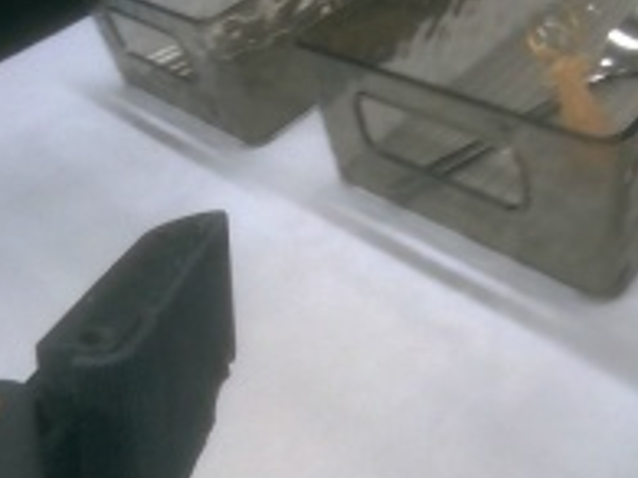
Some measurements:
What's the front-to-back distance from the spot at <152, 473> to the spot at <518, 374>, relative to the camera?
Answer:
roughly 17.2 centimeters
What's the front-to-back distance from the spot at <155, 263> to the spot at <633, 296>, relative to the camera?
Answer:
roughly 17.1 centimeters
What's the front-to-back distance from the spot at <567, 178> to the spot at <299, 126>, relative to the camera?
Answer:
roughly 16.5 centimeters
